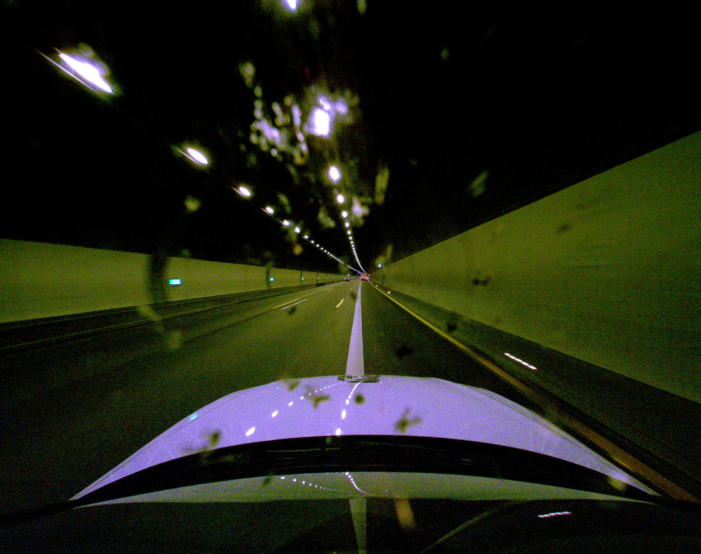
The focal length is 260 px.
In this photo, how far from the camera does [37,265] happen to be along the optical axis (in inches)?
412

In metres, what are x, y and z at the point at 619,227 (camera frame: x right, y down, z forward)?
(3.97, -0.70, 3.94)

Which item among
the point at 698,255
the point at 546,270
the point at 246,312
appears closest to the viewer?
the point at 698,255

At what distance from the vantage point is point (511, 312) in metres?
6.52

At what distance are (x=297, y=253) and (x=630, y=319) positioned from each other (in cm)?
4306

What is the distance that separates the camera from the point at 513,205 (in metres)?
6.29

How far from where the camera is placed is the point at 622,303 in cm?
386

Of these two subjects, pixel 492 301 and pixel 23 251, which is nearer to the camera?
pixel 492 301

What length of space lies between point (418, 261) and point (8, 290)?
731 inches

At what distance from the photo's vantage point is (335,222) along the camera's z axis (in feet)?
104

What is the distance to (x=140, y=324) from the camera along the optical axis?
8.76 m

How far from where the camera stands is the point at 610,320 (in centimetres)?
401

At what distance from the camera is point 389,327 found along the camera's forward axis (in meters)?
8.01

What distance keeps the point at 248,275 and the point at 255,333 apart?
24.9m

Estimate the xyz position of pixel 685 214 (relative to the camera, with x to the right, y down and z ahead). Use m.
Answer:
(3.96, -0.72, 3.14)

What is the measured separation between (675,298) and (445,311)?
7.44 meters

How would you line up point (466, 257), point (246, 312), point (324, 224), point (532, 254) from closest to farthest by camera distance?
1. point (532, 254)
2. point (466, 257)
3. point (246, 312)
4. point (324, 224)

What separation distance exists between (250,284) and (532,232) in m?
29.6

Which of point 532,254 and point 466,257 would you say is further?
point 466,257

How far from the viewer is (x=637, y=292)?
145 inches

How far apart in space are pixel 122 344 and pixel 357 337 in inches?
216

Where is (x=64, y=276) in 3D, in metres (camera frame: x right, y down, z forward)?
(-12.70, 0.06, 11.43)

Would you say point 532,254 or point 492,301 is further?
point 492,301
